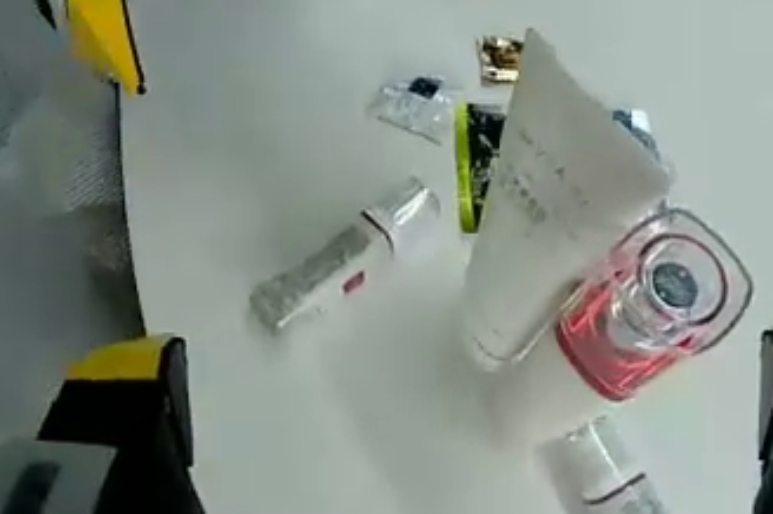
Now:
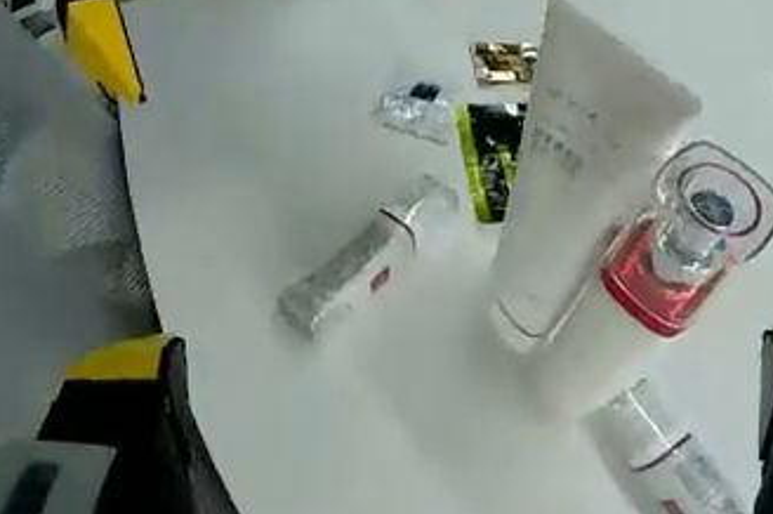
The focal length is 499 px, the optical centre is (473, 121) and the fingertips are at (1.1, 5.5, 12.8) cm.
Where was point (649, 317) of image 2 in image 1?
[597, 381]
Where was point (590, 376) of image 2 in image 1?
[549, 409]
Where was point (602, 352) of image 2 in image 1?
[560, 391]
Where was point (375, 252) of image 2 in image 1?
[350, 257]
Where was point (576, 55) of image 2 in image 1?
[548, 104]
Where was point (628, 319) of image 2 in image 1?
[578, 377]
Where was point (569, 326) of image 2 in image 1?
[530, 359]
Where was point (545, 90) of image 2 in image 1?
[517, 132]
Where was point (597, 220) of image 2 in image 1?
[558, 271]
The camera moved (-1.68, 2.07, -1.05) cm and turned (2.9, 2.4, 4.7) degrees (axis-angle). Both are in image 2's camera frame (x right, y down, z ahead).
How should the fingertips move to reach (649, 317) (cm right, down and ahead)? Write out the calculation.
Match in image 1: (597, 381)
Lens distortion: too large to triangulate
Depth ≈ 14.1 cm
Right of the camera ≈ 5.5 cm
Down from the camera ≈ 6.2 cm
From the fingertips = (right, down, depth) - fingertips = (5.5, 6.2, 14.1) - (1.1, 5.5, 12.8) = (4.4, 0.7, 1.3) cm
Between the fingers? maybe
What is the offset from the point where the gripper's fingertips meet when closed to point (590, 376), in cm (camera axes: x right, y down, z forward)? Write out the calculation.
Match in image 1: (549, 409)
Lens distortion: too large to triangulate
Depth ≈ 18.2 cm
Right of the camera ≈ 4.8 cm
Down from the camera ≈ 10.5 cm
From the fingertips = (right, down, depth) - fingertips = (4.8, 10.5, 18.2) - (1.1, 5.5, 12.8) = (3.7, 5.0, 5.4) cm
Between the fingers? no
